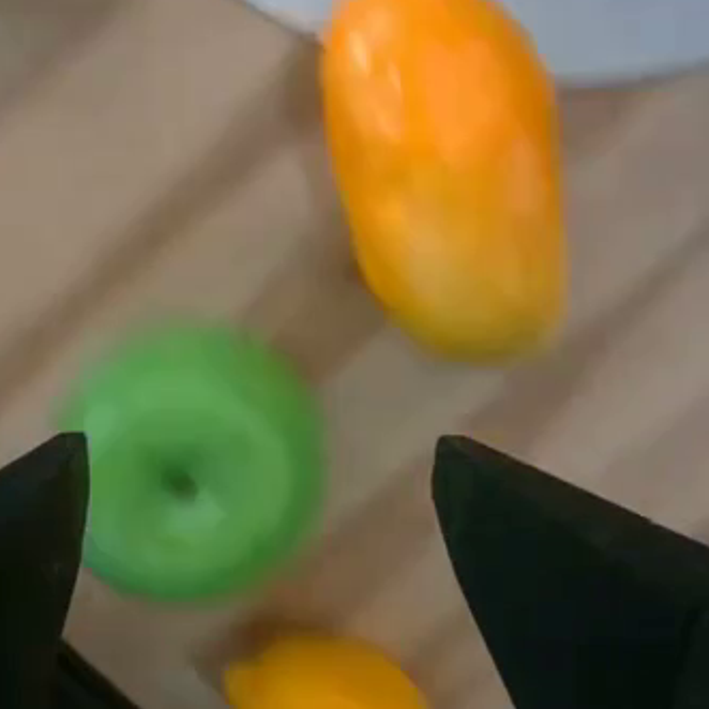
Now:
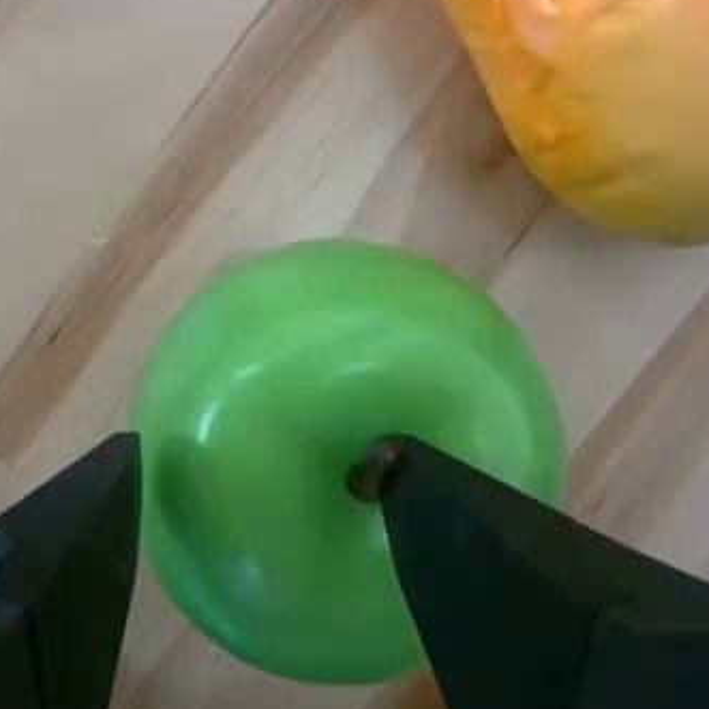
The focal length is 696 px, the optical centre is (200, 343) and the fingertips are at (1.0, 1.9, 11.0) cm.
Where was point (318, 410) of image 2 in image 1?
[163, 443]
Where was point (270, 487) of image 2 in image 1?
[129, 486]
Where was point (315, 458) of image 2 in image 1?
[164, 471]
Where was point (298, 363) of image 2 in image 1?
[147, 414]
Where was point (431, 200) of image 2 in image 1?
[316, 291]
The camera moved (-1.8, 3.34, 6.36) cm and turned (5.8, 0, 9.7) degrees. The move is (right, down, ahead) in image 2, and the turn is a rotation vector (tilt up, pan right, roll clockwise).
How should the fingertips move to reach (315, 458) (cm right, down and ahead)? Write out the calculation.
Match in image 1: (164, 471)
Lens distortion: small
Corrected for the turn = (164, 471) rotated by (-5.8, 0, -9.7) degrees = (192, 550)
Disparity in x = 192 - 315 = -123 px
Pixels from centre = 192 - 200 = -8 px
Depth = (focal length * move right - pixels from centre * move ahead) / disparity = (696 * (-1.8) - (-8) * 6.36) / (-123) = (-1252.8 - (-50.88)) / (-123) = -1201.92 / (-123) = 9.8 cm
Right of the camera = (x - centre x) * depth / focal length = (315 - 200) * 9.8 / 696 = 1.6 cm
Down from the camera = (y - centre y) * depth / focal length = (458 - 343) * 9.8 / 696 = 1.6 cm
From the fingertips = (right, down, depth) - fingertips = (1.6, 1.6, 9.8) - (1.0, 1.9, 11.0) = (0.6, -0.3, -1.2) cm
Between the fingers? yes
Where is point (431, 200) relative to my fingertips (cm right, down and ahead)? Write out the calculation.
Match in image 1: (316, 291)
Lens distortion: small
Corrected for the turn = (316, 291) rotated by (-5.8, 0, -9.7) degrees = (311, 342)
Disparity in y = 342 - 200 = 142 px
Pixels from centre = 342 - 343 = -1 px
Depth = (focal length * move down - pixels from centre * move ahead) / disparity = (696 * 3.34 - (-1) * 6.36) / 142 = (2324.64 - (-6.36)) / 142 = 2331 / 142 = 16.4 cm
Right of the camera = (x - centre x) * depth / focal length = (431 - 200) * 16.4 / 696 = 5.4 cm
Down from the camera = (y - centre y) * depth / focal length = (200 - 343) * 16.4 / 696 = -3.4 cm
From the fingertips = (right, down, depth) - fingertips = (5.4, -3.4, 16.4) - (1.0, 1.9, 11.0) = (4.4, -5.3, 5.4) cm
Between the fingers? no
